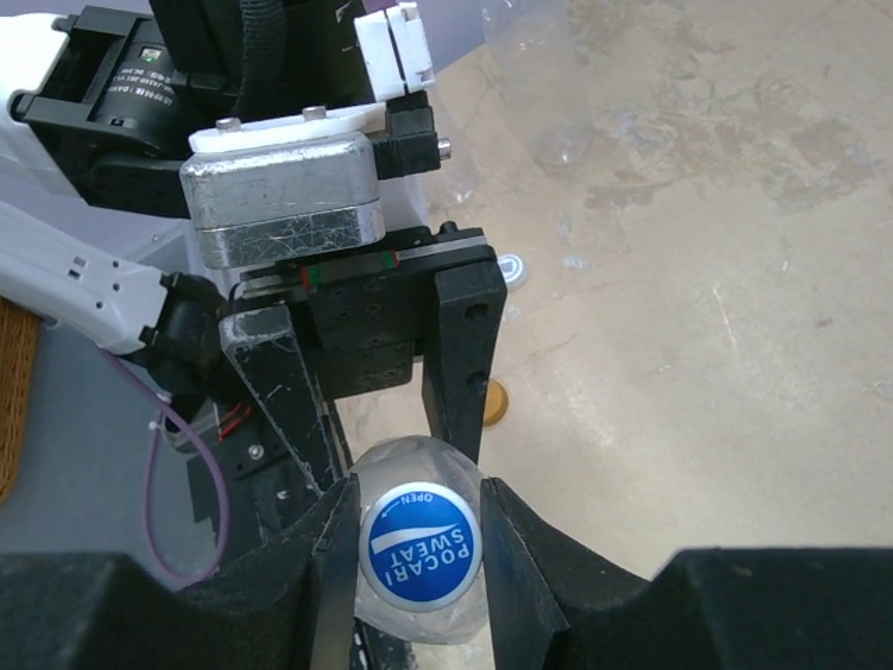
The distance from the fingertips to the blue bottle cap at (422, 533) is 0.018 meters.
